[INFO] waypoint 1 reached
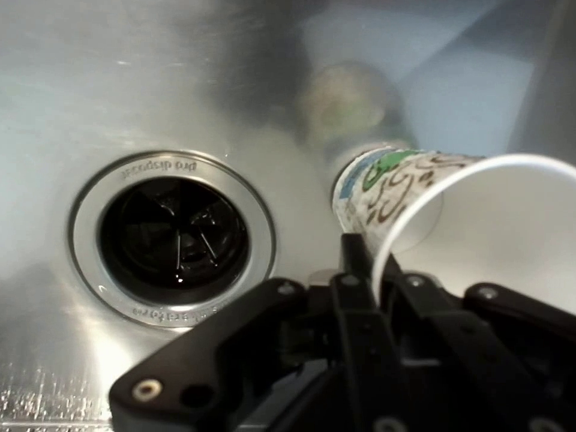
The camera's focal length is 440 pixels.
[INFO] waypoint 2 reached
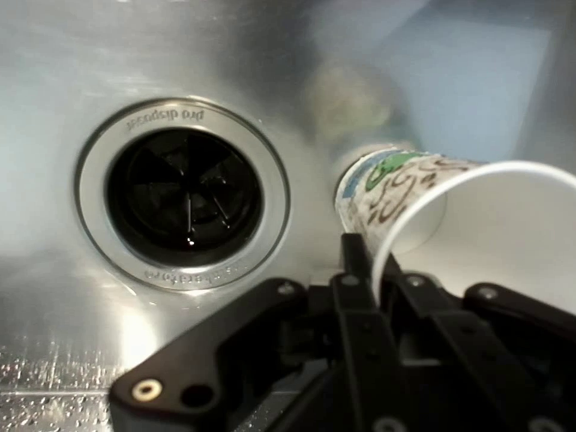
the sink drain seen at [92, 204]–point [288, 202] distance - 109 mm
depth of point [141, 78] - 213 mm
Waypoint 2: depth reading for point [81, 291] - 262 mm
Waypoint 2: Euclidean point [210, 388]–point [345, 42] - 180 mm
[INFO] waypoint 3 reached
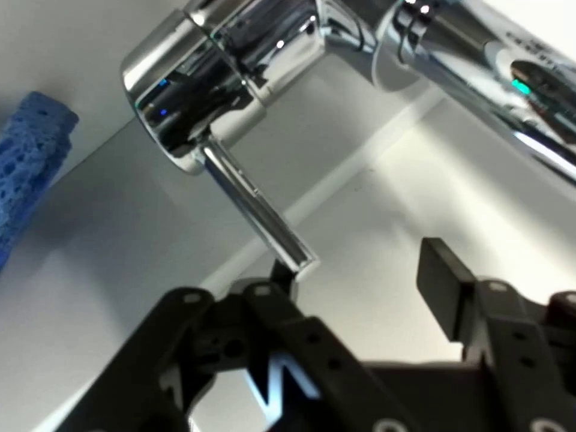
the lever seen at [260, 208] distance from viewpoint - 145 mm
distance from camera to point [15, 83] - 182 mm
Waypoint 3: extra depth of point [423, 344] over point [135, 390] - 115 mm
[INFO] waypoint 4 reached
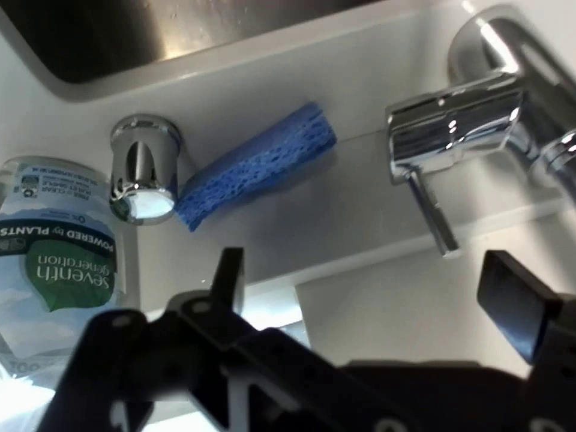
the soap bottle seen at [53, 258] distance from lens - 255 mm
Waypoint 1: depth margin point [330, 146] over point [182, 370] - 150 mm
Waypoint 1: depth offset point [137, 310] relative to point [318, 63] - 51 mm
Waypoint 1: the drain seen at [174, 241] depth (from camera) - 289 mm
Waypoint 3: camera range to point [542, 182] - 212 mm
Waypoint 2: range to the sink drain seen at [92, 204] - 239 mm
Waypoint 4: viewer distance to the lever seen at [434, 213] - 246 mm
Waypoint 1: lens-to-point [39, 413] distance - 293 mm
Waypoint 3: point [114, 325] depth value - 204 mm
